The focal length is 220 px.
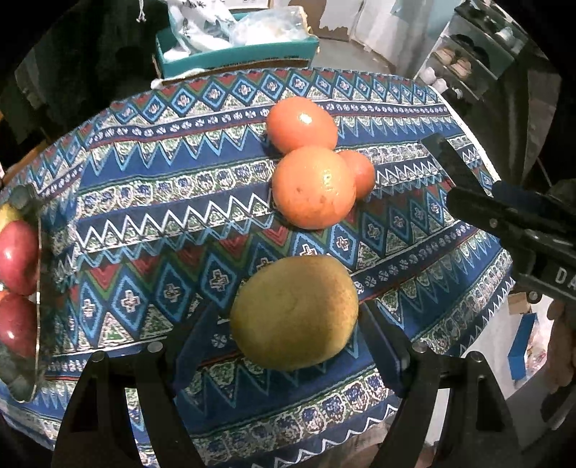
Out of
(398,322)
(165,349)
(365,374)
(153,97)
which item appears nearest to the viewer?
(165,349)

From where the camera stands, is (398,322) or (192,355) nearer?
(192,355)

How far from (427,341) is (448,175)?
227 millimetres

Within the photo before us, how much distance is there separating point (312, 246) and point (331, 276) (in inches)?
2.94

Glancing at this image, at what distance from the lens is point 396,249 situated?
0.629 feet

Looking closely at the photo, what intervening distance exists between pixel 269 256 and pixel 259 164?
0.290ft

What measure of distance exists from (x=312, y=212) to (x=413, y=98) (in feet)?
1.135

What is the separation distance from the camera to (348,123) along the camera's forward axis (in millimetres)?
238

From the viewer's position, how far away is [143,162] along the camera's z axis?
0.521ft

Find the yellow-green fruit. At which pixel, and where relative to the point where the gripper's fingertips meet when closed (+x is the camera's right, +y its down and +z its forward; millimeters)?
(293, 314), offset (4, -3, -36)

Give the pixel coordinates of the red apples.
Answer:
[17,252]

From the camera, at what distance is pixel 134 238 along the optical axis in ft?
0.450

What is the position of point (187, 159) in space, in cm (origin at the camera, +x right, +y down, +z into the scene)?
(-9.1, -7.6, 17.8)

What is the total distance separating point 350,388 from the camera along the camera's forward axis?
0.420 feet

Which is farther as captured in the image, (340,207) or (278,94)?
(278,94)

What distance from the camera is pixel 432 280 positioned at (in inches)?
6.98

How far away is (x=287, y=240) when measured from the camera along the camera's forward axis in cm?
17.7

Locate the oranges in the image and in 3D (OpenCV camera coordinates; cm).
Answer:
[313,187], at (1.7, -3.6, 13.8)

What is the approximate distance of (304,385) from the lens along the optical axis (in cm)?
13.1

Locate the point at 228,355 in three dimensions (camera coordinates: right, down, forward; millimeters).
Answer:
(-39, 76, 133)
